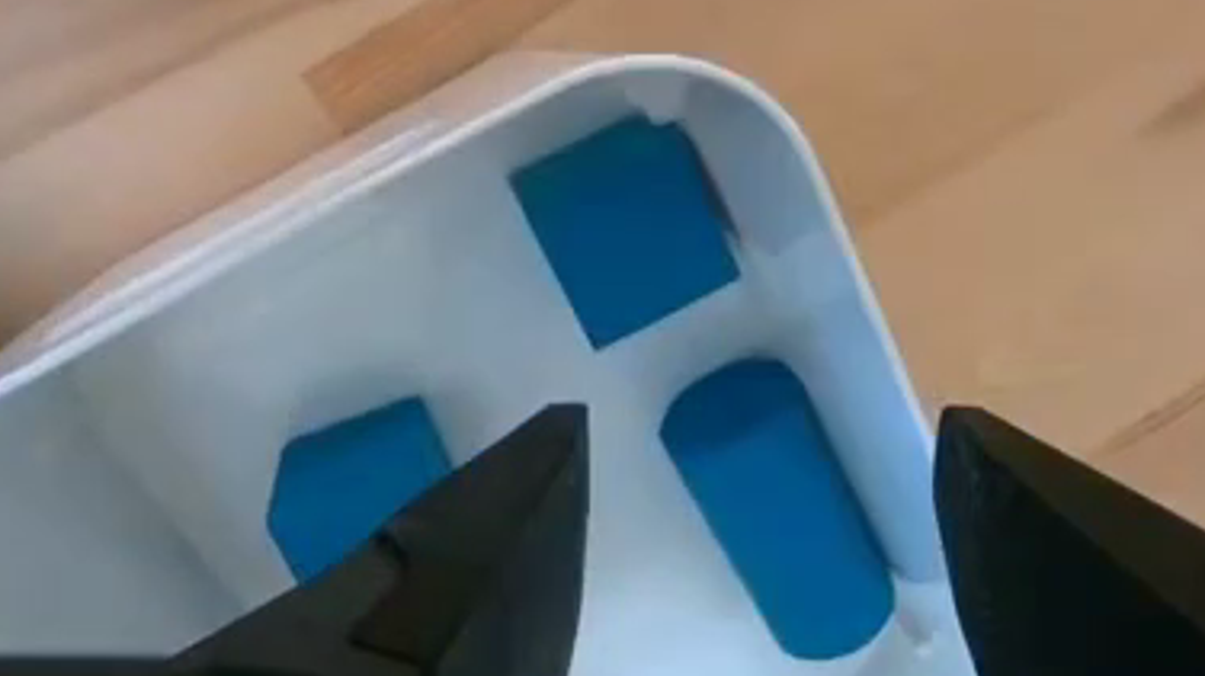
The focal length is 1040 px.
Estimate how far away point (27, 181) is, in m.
0.189
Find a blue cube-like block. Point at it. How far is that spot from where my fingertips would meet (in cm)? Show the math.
Where the fingertips would meet: pixel (779, 460), depth ≈ 11.0 cm
Blue cube-like block: pixel (366, 462), depth ≈ 19.9 cm
Ahead = object depth - fingertip depth = 19.9 - 11.0 = 8.9 cm
Right of the fingertips ≈ -7.1 cm
Down from the fingertips ≈ 1.6 cm
Distance = √(ahead² + right² + down²) = √(8.9² + (-7.1)² + 1.6²) = 11.5 cm
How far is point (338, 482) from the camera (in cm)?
19.7
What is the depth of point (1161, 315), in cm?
26.0
